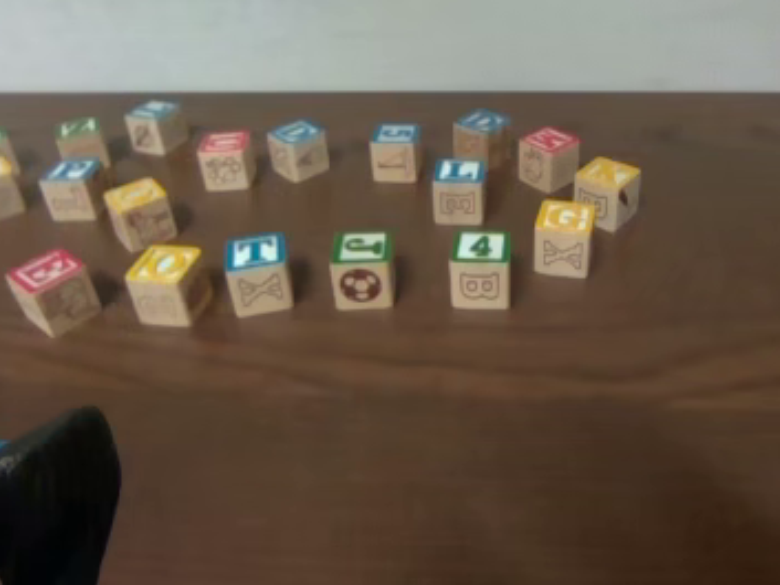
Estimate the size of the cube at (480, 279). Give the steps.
True span ~ 3.9 cm
Opposite edges: (480, 232), (480, 307)
Apparent span = 307 - 232 = 75 px
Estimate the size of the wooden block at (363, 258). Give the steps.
True span ~ 3.9 cm
Opposite edges: (363, 232), (363, 307)
Apparent span = 307 - 232 = 75 px
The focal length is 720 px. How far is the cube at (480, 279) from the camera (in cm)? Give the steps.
Distance from the camera = focal length * true span / apparent span = 720 * 3.9 / 75 = 37.4 cm
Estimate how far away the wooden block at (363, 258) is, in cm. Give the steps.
Distance from the camera = focal length * true span / apparent span = 720 * 3.9 / 75 = 37.4 cm
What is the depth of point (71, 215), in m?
0.458
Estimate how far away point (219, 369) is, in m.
0.344
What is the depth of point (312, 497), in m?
0.282
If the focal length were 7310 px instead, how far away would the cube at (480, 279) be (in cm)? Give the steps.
Distance from the camera = focal length * true span / apparent span = 7310 * 3.9 / 75 = 380.1 cm
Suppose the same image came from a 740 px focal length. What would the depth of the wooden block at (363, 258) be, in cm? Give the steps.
Distance from the camera = focal length * true span / apparent span = 740 * 3.9 / 75 = 38.5 cm
